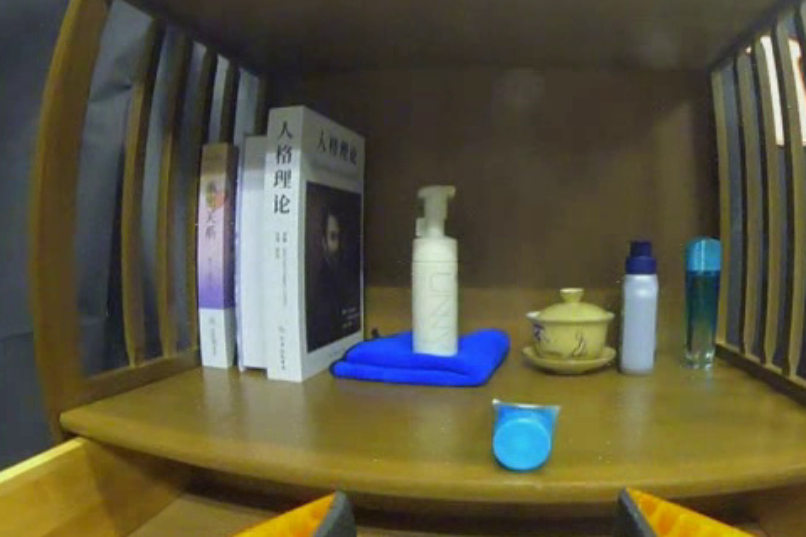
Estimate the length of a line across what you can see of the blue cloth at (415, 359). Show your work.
Real size ≈ 15.6 cm
Edges: (335, 363), (505, 356)
Size in pixels = √((505 - 335)² + (363 - 356)²) = 170 px
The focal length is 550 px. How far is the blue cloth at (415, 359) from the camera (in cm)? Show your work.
Distance from the camera = focal length × real size / size in pixels = 550 × 15.6 / 170 = 50.5 cm
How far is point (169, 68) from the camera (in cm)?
41.9
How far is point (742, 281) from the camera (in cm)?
49.1
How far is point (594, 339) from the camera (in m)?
0.486
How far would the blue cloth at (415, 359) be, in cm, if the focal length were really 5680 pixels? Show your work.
Distance from the camera = focal length × real size / size in pixels = 5680 × 15.6 / 170 = 521.2 cm
